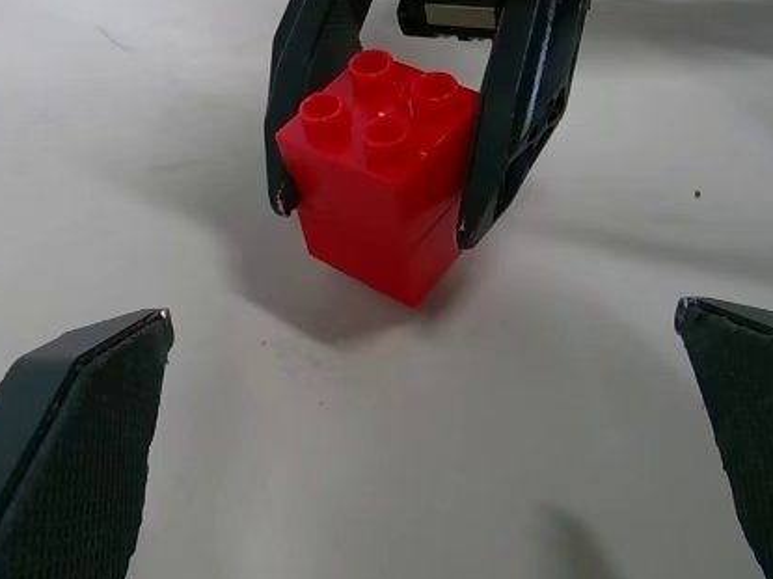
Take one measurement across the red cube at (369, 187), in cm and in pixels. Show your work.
Real size ≈ 4.7 cm
Edges: (341, 270), (411, 66)
Size in the image = √((411 − 341)² + (270 − 66)²) = 216 px
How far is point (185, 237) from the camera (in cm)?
18.5
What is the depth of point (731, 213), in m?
0.187
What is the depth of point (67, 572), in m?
0.068
